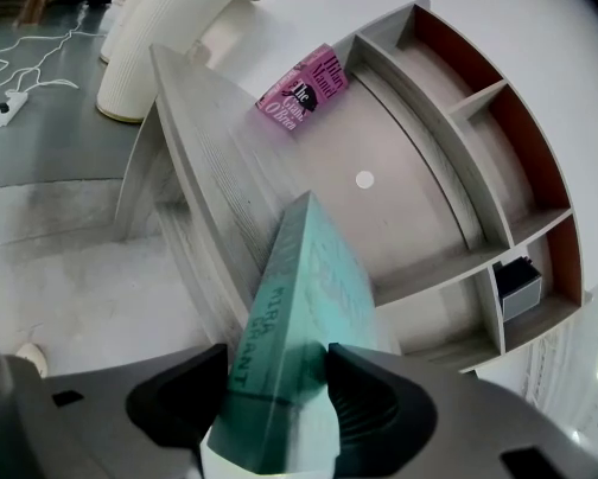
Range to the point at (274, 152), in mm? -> 338 millimeters.
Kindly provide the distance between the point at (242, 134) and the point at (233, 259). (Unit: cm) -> It's about 22.9 centimeters.
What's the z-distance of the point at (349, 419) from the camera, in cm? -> 6.0 centimeters.
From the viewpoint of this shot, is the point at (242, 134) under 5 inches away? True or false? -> false
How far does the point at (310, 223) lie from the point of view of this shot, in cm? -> Maybe 14.9 centimeters.
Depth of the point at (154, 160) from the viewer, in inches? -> Roughly 14.8 inches from the viewpoint.
